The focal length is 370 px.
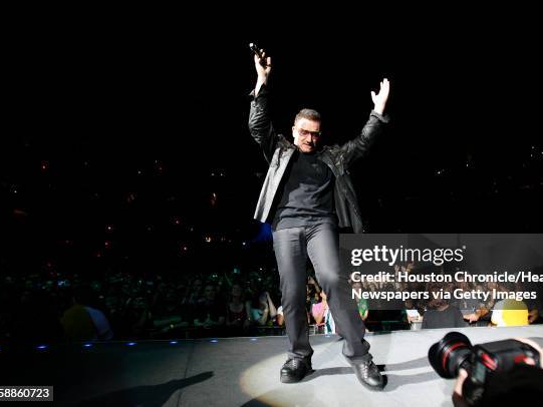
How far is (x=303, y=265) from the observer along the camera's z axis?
241cm

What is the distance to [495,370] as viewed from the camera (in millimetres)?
988

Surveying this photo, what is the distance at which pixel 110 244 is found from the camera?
72.7 ft

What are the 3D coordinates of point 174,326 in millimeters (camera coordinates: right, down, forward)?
(-2110, 2673, 8102)

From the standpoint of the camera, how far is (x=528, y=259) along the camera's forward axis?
31.8ft

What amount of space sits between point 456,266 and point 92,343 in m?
7.65

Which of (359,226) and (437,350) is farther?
(359,226)

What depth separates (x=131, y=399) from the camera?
198cm

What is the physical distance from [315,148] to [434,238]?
1541 cm

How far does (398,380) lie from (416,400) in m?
0.28

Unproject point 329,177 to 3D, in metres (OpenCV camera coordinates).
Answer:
(0.40, -0.18, 2.54)

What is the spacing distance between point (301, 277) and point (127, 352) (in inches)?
65.4

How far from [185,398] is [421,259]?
252 inches

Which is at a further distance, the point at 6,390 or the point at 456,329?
the point at 456,329

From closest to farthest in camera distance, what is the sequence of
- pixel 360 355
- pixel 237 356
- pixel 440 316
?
pixel 360 355, pixel 237 356, pixel 440 316

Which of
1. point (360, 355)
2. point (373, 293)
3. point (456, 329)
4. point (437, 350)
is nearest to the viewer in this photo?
point (437, 350)

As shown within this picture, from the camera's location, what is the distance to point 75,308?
5.62 m

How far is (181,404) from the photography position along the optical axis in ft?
6.19

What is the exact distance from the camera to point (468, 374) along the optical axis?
1137mm

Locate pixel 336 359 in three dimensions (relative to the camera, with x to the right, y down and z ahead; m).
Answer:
(0.45, 1.08, 2.55)

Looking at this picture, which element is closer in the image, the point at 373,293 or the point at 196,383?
the point at 196,383

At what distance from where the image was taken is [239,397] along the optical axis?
6.42 ft

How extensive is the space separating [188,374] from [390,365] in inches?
51.3
